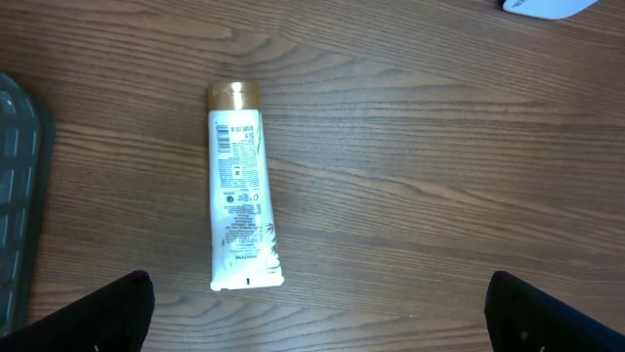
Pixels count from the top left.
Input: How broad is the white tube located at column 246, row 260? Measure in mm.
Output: 57 mm
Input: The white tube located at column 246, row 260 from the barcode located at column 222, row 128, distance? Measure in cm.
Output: 14 cm
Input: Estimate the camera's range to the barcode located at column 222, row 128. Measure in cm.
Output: 29 cm
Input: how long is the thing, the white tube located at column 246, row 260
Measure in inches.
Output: 8 in
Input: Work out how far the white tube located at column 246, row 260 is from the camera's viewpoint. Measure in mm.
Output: 325 mm
